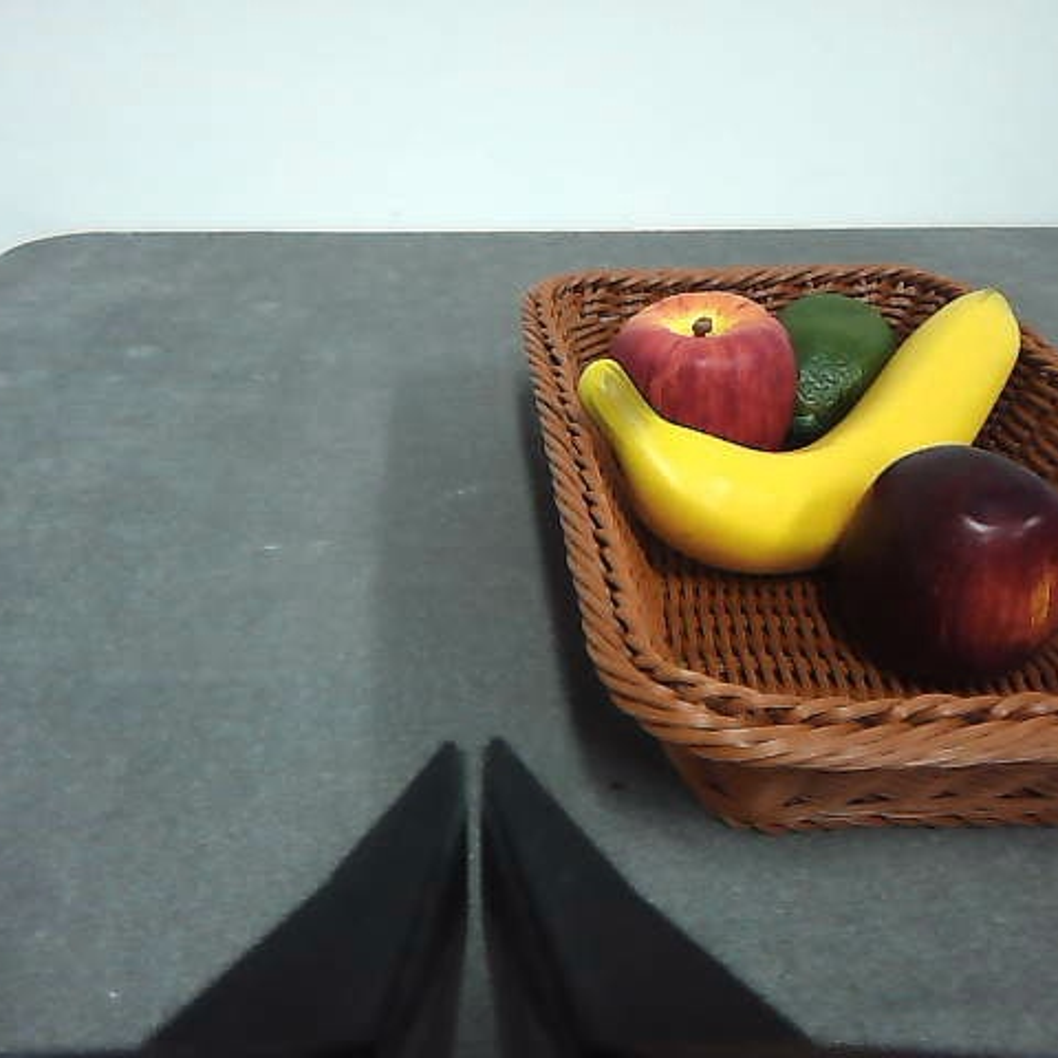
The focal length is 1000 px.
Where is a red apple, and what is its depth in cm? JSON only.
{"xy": [706, 366], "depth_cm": 33.7}
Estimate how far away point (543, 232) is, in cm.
69.9
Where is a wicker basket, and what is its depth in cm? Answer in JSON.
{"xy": [790, 715], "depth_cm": 21.0}
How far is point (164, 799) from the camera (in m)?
0.267
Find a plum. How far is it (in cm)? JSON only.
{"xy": [959, 563], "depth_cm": 26.7}
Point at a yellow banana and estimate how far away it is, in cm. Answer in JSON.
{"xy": [812, 452], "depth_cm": 32.7}
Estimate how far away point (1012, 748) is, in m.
0.207
